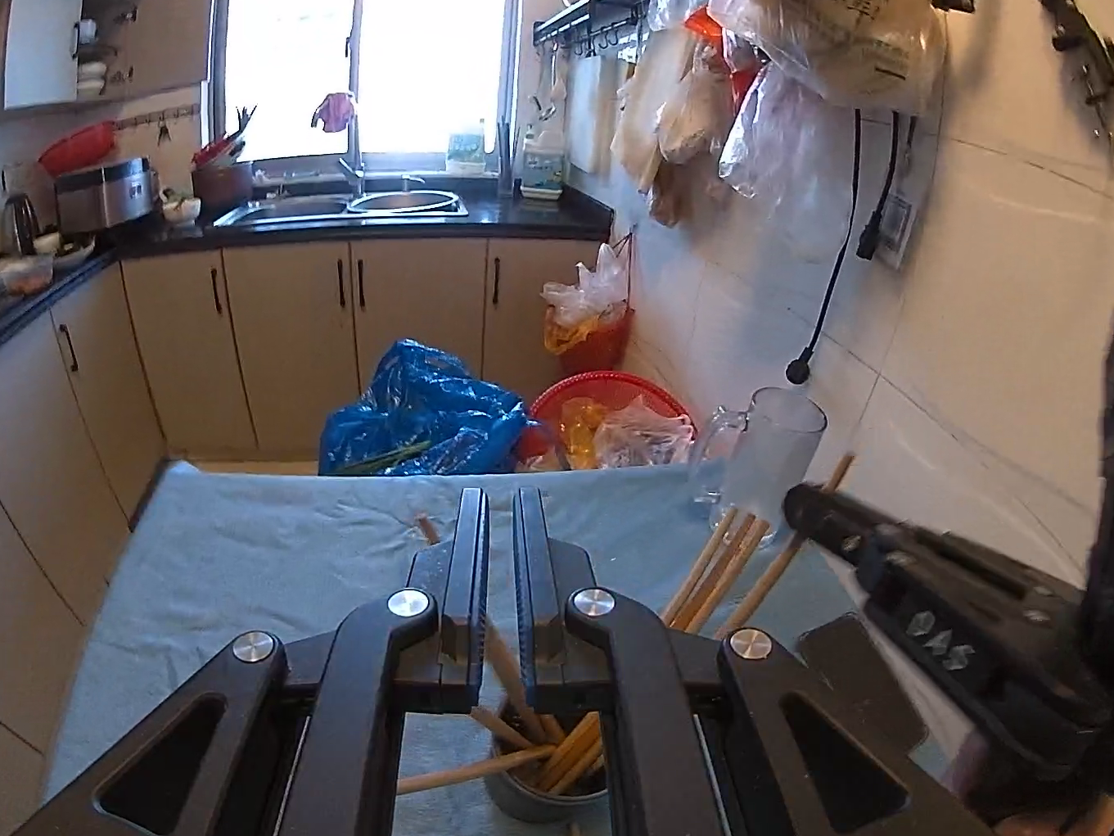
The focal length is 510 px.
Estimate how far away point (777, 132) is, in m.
0.52
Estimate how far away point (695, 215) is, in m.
0.92
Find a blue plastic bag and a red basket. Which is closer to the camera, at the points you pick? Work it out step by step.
Blue plastic bag: pixel (417, 413), depth ≈ 85.9 cm
Red basket: pixel (605, 400), depth ≈ 97.7 cm
Compare the depths: 85.9 < 97.7
Answer: blue plastic bag
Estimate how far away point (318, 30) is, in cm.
147.6
